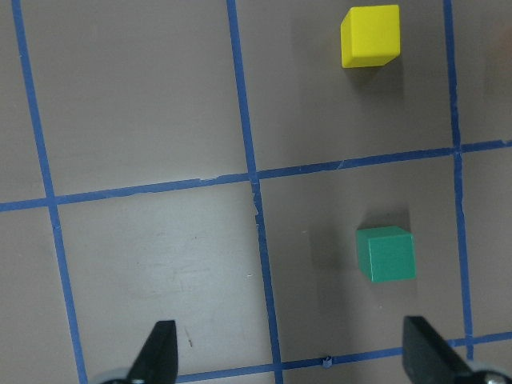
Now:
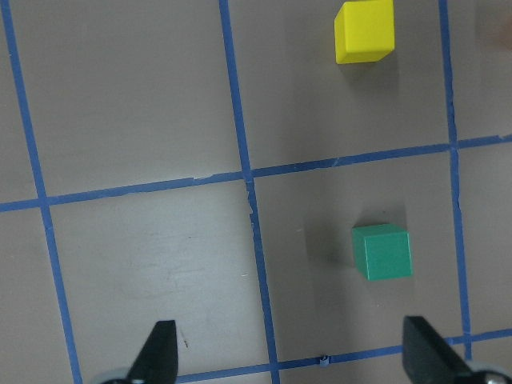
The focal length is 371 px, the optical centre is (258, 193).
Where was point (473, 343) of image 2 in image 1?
[475, 345]
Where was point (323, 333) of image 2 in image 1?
[326, 334]
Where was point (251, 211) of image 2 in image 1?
[257, 212]
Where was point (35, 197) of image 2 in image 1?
[43, 196]
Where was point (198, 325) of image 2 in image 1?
[203, 324]
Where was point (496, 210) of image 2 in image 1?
[498, 213]
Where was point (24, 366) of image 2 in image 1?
[29, 364]
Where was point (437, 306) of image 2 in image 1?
[439, 308]
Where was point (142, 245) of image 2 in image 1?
[148, 245]
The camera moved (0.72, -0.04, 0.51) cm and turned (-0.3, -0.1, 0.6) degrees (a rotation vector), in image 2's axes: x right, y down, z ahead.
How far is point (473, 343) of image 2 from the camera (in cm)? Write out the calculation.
Match in image 1: (475, 345)
Lens distortion: small
Corrected for the turn = (475, 345) rotated by (0.3, 0.1, -0.6) degrees = (477, 341)
Parallax in x = 477 - 473 = 4 px, too small to triangulate
Estimated depth ≈ 45.7 cm
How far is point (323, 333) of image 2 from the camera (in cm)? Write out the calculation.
Match in image 1: (326, 334)
Lens distortion: small
Corrected for the turn = (326, 334) rotated by (0.3, 0.1, -0.6) degrees = (328, 331)
Parallax in x = 328 - 323 = 5 px, too small to triangulate
Estimated depth ≈ 45.2 cm
